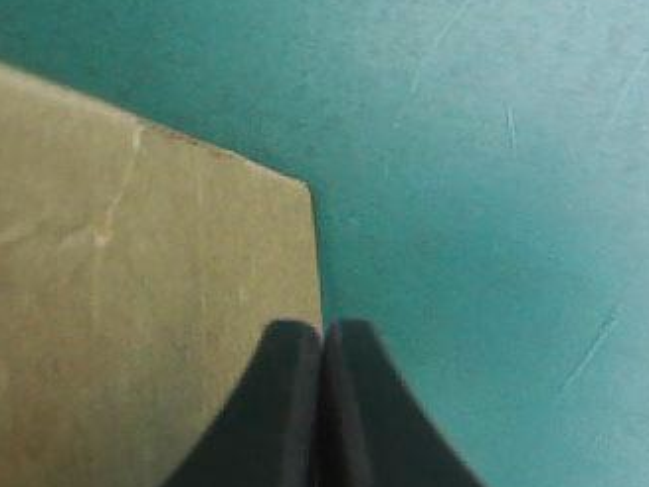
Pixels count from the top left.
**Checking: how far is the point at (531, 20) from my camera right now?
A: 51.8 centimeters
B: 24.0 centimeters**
B

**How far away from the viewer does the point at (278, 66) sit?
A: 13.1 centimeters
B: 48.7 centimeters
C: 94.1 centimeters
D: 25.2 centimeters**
D

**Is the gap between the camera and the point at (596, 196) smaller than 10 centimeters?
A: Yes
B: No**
B

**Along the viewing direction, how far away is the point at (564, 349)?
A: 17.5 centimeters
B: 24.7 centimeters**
B

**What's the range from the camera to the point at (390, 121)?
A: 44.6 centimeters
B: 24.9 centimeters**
B

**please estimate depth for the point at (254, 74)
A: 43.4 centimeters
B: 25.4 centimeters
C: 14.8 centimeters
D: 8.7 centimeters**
B

